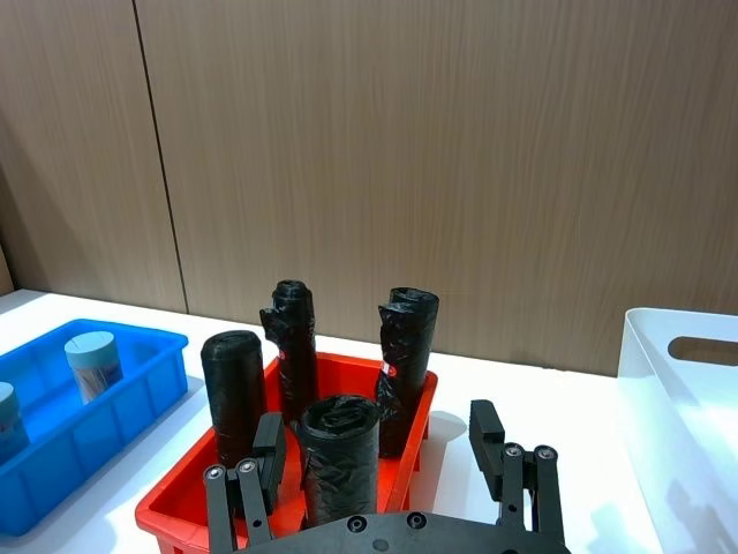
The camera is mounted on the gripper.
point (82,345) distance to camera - 494 mm
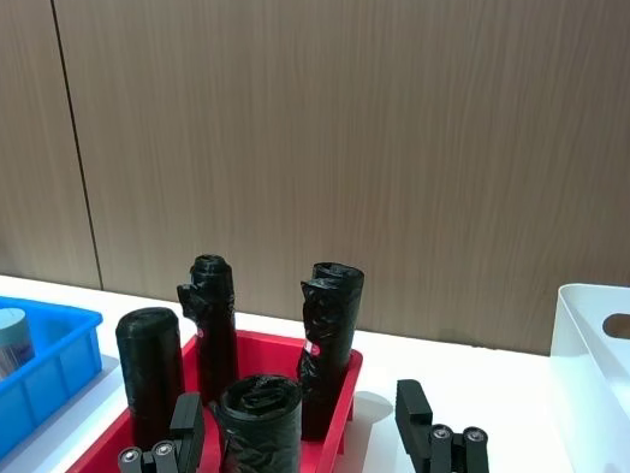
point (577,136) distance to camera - 505 mm
